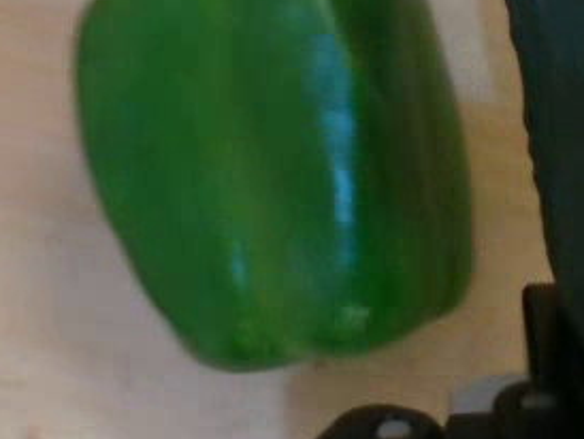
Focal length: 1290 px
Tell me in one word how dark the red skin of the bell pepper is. Green
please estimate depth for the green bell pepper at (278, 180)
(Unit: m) 0.229
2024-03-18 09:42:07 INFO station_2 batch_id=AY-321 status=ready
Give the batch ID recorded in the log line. AY-321
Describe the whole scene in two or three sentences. A shiny green bell pepper lies on a pale, wood-like surface, with its top cut off by the edge of the photo. Dark parts, probably belonging to the gripper, show along the right side and in the lower right corner. The picture is a little blurry.
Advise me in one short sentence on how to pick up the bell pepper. Grip it gently around its sides so the smooth skin doesn't bruise or slip.
